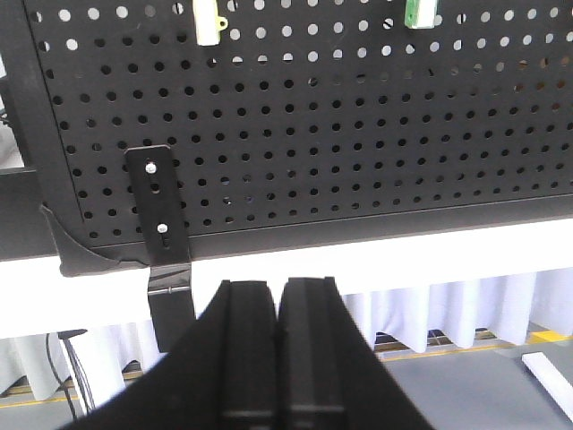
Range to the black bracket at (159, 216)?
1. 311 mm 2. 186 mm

1

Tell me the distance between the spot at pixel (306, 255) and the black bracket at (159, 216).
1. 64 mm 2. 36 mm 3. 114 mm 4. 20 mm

3

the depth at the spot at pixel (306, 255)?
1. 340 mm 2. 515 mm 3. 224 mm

1

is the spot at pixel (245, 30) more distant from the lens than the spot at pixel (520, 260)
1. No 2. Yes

1

